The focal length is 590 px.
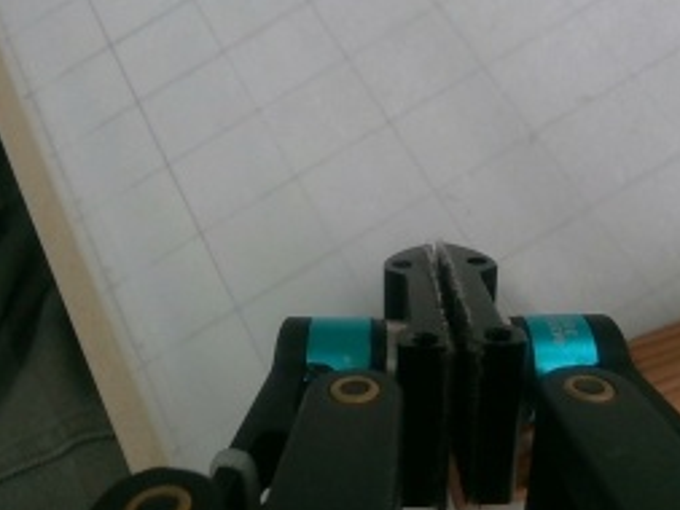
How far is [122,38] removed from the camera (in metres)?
0.151

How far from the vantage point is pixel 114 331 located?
0.420ft

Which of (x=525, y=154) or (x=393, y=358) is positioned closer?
(x=393, y=358)

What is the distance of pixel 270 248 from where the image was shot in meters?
0.126

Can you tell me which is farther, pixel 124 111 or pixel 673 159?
pixel 124 111

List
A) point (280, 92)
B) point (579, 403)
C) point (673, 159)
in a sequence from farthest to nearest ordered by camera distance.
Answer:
point (280, 92) > point (673, 159) > point (579, 403)

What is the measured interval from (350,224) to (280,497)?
76 millimetres

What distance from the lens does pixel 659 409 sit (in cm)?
6.9

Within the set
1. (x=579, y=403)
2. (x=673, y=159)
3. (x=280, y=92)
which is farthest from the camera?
(x=280, y=92)

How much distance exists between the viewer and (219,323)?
123 mm

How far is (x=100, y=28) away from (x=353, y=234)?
89mm

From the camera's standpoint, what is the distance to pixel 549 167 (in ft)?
0.385

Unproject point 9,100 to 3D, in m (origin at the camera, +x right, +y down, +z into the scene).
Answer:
(-0.084, -0.039, 0.154)

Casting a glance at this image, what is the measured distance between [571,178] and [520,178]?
0.40 inches

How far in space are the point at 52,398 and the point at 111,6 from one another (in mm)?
134

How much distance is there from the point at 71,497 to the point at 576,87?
196 mm

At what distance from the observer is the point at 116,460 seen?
0.195 m

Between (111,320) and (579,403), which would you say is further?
(111,320)

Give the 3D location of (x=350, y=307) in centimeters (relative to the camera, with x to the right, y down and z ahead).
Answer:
(0.2, 1.1, 11.8)

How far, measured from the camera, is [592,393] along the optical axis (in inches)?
2.64

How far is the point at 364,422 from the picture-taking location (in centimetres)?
6.4

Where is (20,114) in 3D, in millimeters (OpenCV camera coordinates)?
(-80, -35, 152)

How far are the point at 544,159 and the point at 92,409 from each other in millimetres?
167
